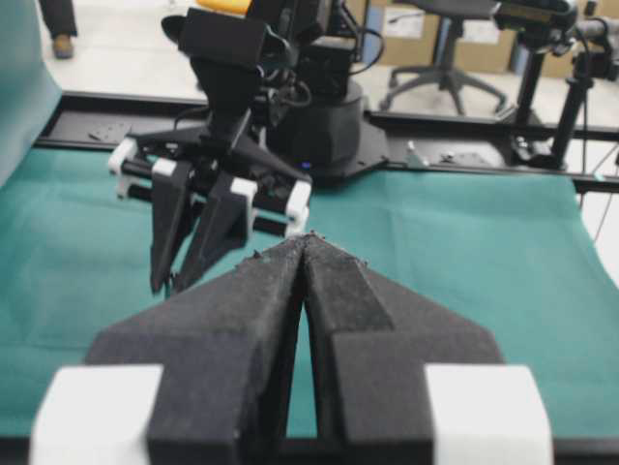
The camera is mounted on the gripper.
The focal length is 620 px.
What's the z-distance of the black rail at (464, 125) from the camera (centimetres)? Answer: ~83.5 centimetres
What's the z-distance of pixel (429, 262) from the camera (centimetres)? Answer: ~58.1 centimetres
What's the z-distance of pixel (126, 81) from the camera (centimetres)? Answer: ~267.1 centimetres
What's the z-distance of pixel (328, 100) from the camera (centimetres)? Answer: ~66.5 centimetres
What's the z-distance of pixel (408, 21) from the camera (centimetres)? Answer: ~267.0 centimetres
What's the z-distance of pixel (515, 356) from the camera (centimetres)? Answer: ~48.8 centimetres
